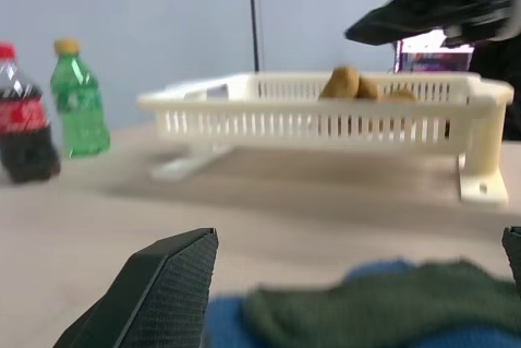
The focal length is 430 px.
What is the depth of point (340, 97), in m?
0.403
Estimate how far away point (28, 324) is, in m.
0.239
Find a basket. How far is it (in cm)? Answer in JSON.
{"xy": [273, 110], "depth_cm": 40.7}
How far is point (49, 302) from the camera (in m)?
0.257
